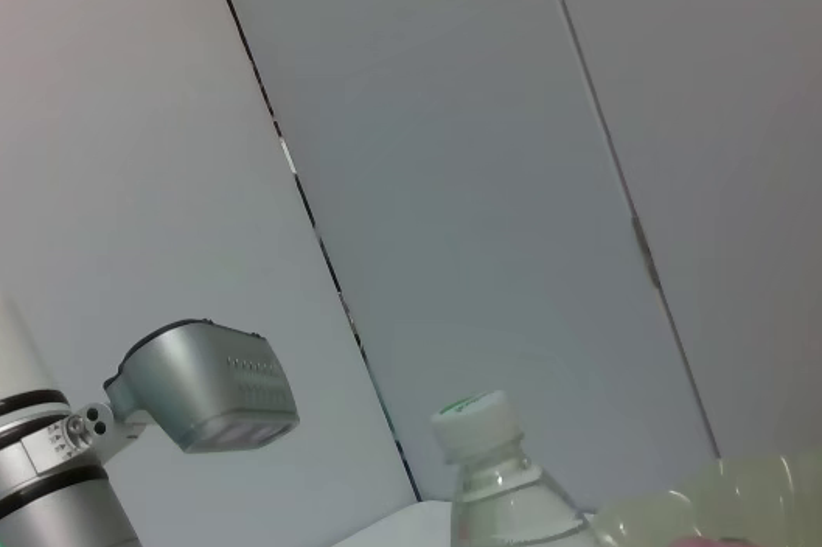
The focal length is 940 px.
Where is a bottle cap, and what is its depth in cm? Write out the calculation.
Location: (474, 426)
Opposite edges: (437, 440), (512, 410)
Span in pixels = sqrt((512 - 437)^2 + (440 - 410)^2) = 81 px
Real span ≈ 3.1 cm
Distance = focal length * real span / span in pixels = 940 * 3.1 / 81 = 36.0 cm
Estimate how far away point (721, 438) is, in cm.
60.7
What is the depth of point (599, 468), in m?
0.719
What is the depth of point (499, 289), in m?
0.737
